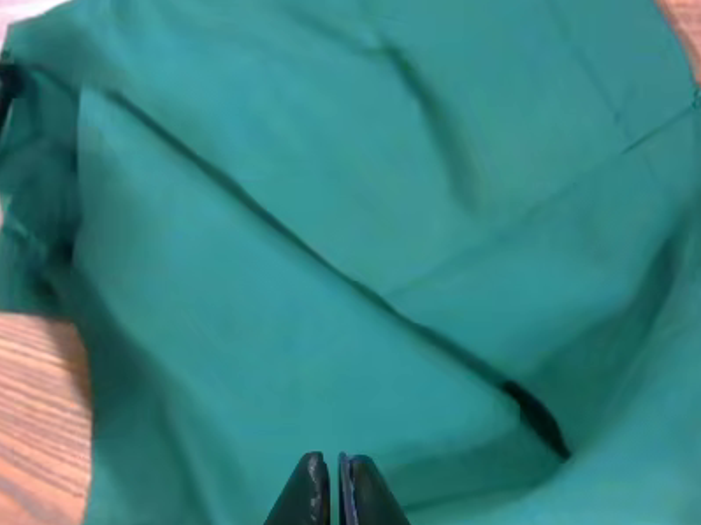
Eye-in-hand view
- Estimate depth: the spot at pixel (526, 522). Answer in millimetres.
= 277
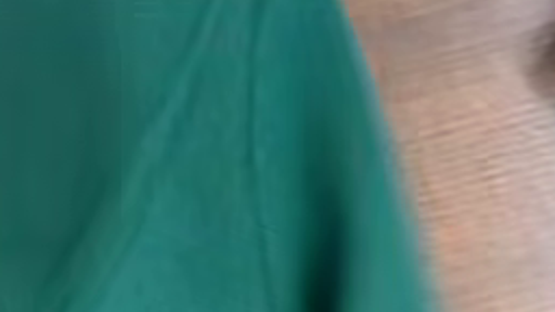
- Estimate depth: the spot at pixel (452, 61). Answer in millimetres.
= 142
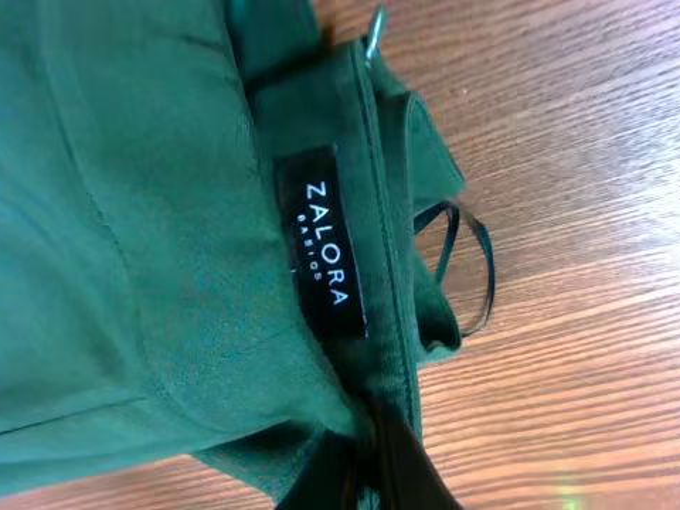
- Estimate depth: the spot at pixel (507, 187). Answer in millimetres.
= 165
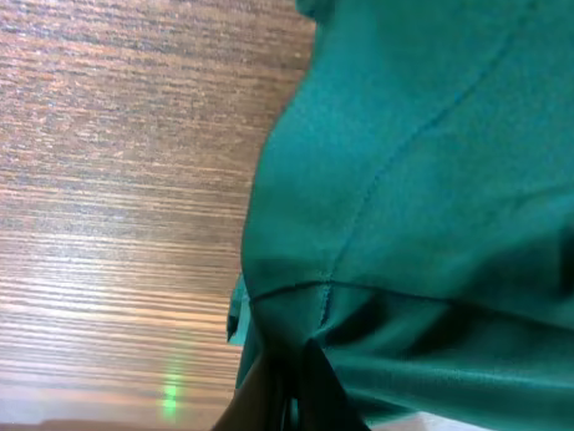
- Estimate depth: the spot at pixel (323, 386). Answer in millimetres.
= 69
